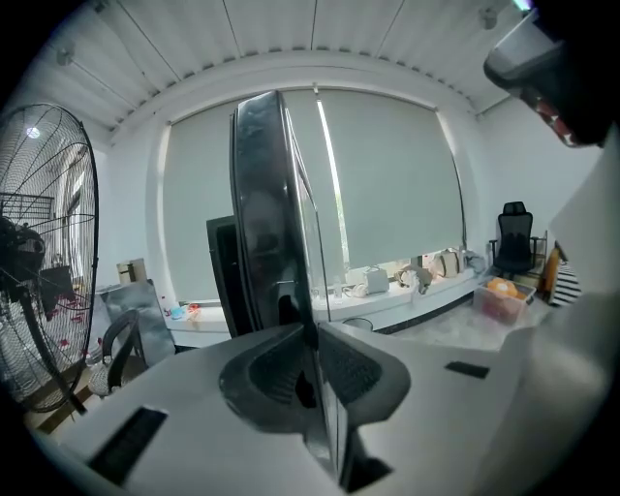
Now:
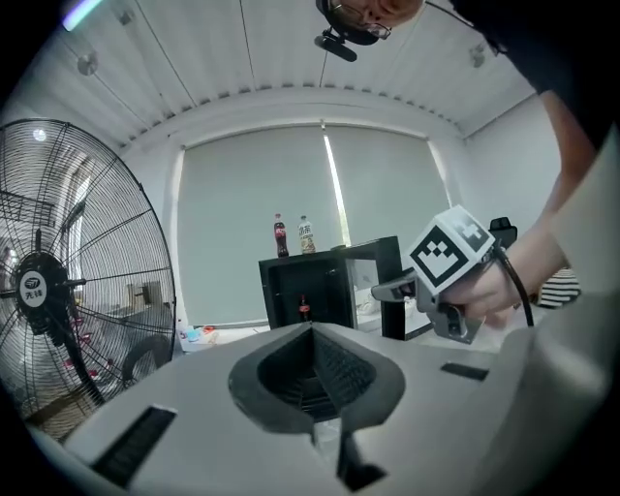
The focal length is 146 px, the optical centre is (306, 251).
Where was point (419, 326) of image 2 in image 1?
[419, 314]
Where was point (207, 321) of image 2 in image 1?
[192, 297]
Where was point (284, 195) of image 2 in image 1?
hidden
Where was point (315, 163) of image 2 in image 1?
[305, 128]
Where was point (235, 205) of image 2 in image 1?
[218, 176]
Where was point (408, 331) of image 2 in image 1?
[406, 319]
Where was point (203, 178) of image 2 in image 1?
[188, 151]
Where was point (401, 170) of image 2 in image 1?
[406, 140]
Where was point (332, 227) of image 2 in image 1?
[323, 197]
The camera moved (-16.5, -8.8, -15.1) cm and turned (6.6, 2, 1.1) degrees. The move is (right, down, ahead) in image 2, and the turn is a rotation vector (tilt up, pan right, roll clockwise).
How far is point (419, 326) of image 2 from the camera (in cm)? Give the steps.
Match in image 1: (419, 314)
Lens distortion: too large to triangulate
Depth by eye ≈ 126.4 cm
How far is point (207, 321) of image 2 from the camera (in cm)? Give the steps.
Match in image 1: (192, 297)
Lens distortion: too large to triangulate
Depth by eye ≈ 130.3 cm
